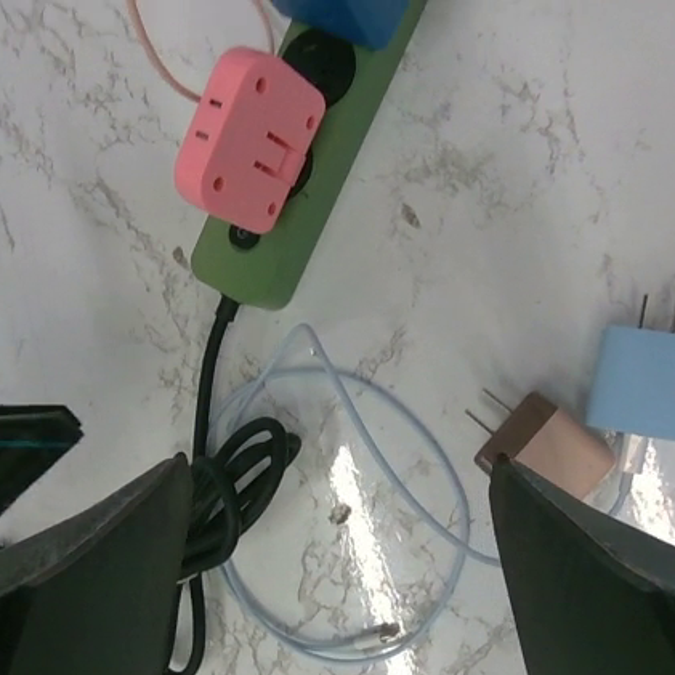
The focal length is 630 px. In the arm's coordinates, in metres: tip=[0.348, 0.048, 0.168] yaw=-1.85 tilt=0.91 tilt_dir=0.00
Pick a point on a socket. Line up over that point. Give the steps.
Socket: pixel (255, 268)
Where the gripper would land: (454, 427)
Offset right in the image ~ -0.087 m
Offset up in the image ~ 0.076 m
Image right, in the arm's axes = (cos(yaw), sin(yaw)) = (cos(-1.85), sin(-1.85)) = (-0.276, -0.961)
Image up, in the arm's axes = (-sin(yaw), cos(yaw)) = (0.961, -0.276)
Move = offset right * image right + offset up * image up = -0.087 * (-0.276, -0.961) + 0.076 * (0.961, -0.276) = (0.097, 0.063) m
Goal = tip + move = (0.348, 0.048) + (0.097, 0.063) = (0.445, 0.111) m
Distance to move = sqrt(0.097**2 + 0.063**2) = 0.116 m
Lined up before moving (within 0.02 m)? 0.116 >= 0.02, so no
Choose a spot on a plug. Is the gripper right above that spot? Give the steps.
Plug: pixel (258, 116)
Where the gripper would land: (454, 427)
Offset right in the image ~ -0.061 m
Offset up in the image ~ 0.126 m
Image right, in the arm's axes = (cos(yaw), sin(yaw)) = (cos(-1.85), sin(-1.85)) = (-0.276, -0.961)
Image up, in the arm's axes = (-sin(yaw), cos(yaw)) = (0.961, -0.276)
Move = offset right * image right + offset up * image up = -0.061 * (-0.276, -0.961) + 0.126 * (0.961, -0.276) = (0.138, 0.024) m
Goal = tip + move = (0.348, 0.048) + (0.138, 0.024) = (0.486, 0.072) m
Distance to move = sqrt(0.138**2 + 0.024**2) = 0.140 m
Lined up (within 0.02 m)? 0.140 >= 0.02, so no
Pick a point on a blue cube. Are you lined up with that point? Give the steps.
Blue cube: pixel (366, 23)
Where the gripper would land: (454, 427)
Offset right in the image ~ -0.024 m
Offset up in the image ~ 0.167 m
Image right, in the arm's axes = (cos(yaw), sin(yaw)) = (cos(-1.85), sin(-1.85)) = (-0.276, -0.961)
Image up, in the arm's axes = (-sin(yaw), cos(yaw)) = (0.961, -0.276)
Move = offset right * image right + offset up * image up = -0.024 * (-0.276, -0.961) + 0.167 * (0.961, -0.276) = (0.167, -0.023) m
Goal = tip + move = (0.348, 0.048) + (0.167, -0.023) = (0.515, 0.025) m
Distance to move = sqrt(0.167**2 + (-0.023)**2) = 0.169 m
Lined up (within 0.02 m)? 0.169 >= 0.02, so no
